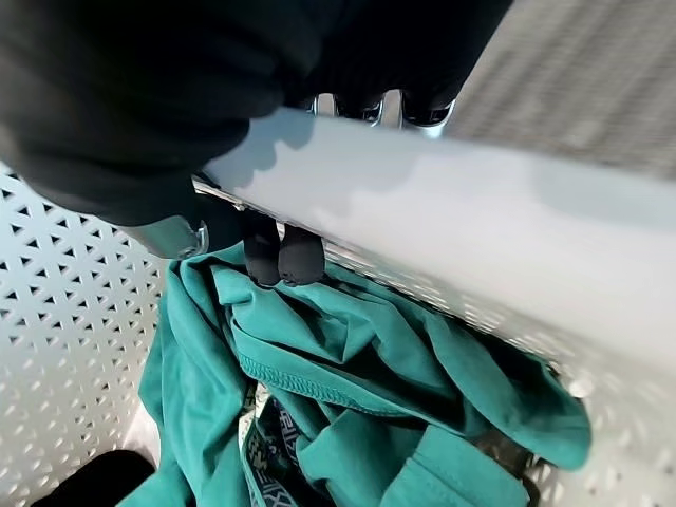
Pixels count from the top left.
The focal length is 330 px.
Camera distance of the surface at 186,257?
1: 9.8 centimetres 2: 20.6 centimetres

1: 9.8 centimetres

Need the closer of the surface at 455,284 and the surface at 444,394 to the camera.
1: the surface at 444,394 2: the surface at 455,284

2: the surface at 455,284

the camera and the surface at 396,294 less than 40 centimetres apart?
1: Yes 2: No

1: Yes

